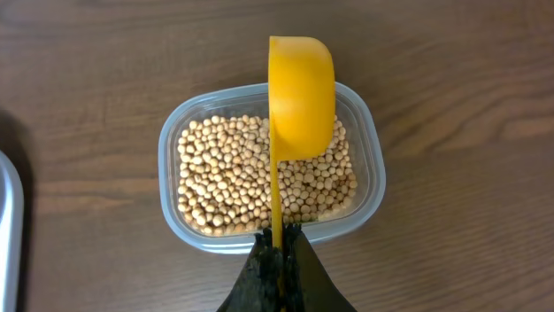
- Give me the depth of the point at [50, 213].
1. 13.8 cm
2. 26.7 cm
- 2. 26.7 cm
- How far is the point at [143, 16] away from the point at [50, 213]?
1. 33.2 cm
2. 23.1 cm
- 2. 23.1 cm
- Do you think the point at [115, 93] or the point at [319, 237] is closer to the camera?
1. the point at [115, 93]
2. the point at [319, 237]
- 2. the point at [319, 237]
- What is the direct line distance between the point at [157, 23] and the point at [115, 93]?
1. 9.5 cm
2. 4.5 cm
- 1. 9.5 cm
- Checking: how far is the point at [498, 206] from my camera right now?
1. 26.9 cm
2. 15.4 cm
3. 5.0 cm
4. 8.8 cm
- 1. 26.9 cm
